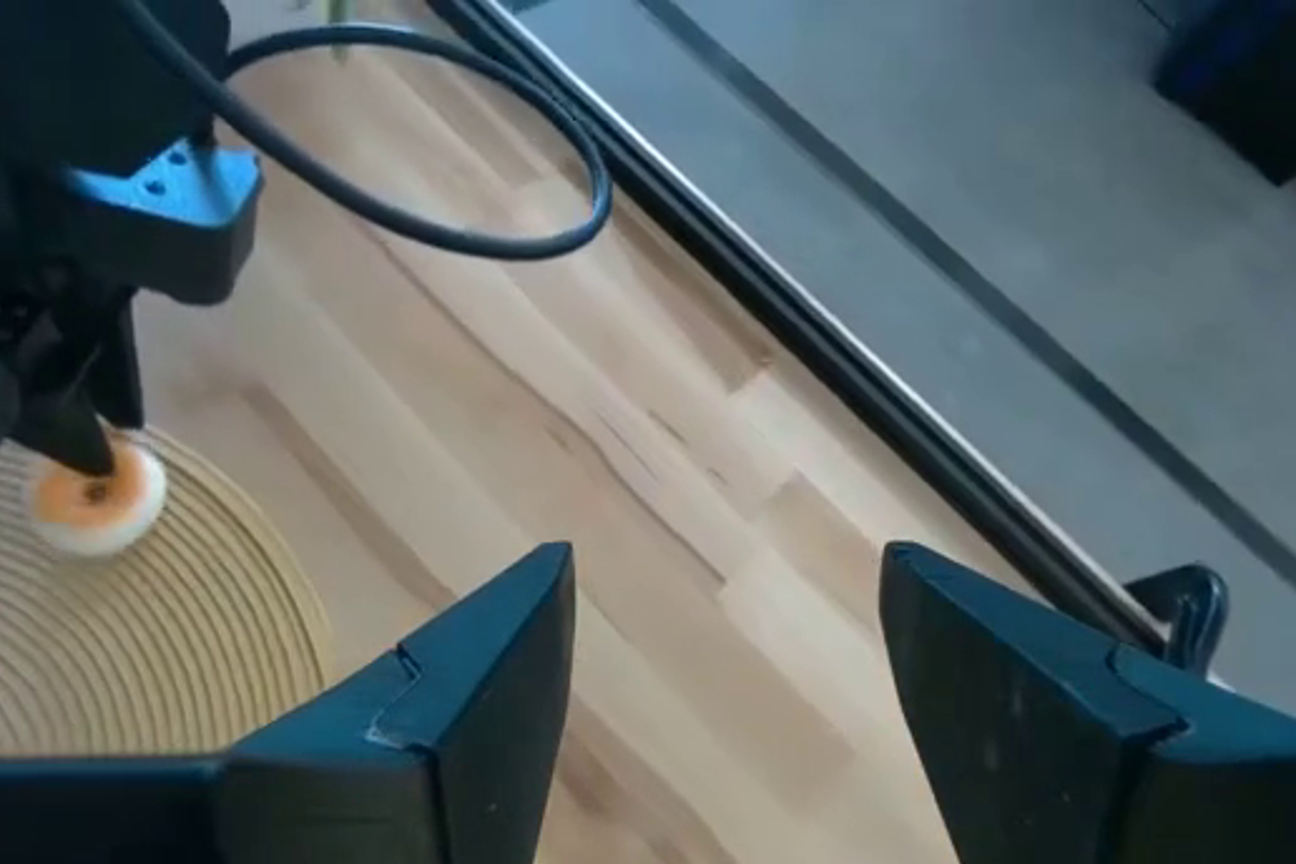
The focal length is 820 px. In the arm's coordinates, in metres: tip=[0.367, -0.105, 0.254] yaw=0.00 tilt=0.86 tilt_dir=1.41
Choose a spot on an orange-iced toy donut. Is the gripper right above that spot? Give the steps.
Orange-iced toy donut: pixel (96, 513)
Where the gripper would land: (579, 782)
Offset right in the image ≈ -0.203 m
Offset up in the image ≈ 0.093 m
Image right, in the arm's axes = (cos(yaw), sin(yaw)) = (cos(0.00), sin(0.00)) = (1.000, 0.000)
Image up, in the arm's axes = (-sin(yaw), cos(yaw)) = (0.000, 1.000)
Move = offset right × image right + offset up × image up = -0.203 × (1.000, 0.000) + 0.093 × (0.000, 1.000) = (-0.203, 0.093) m
Goal = tip + move = (0.367, -0.105) + (-0.203, 0.093) = (0.164, -0.012) m
Length of the move = √((-0.203)² + 0.093²) = 0.223 m
Lined up (within 0.02 m)? 0.223 ≥ 0.02, so no
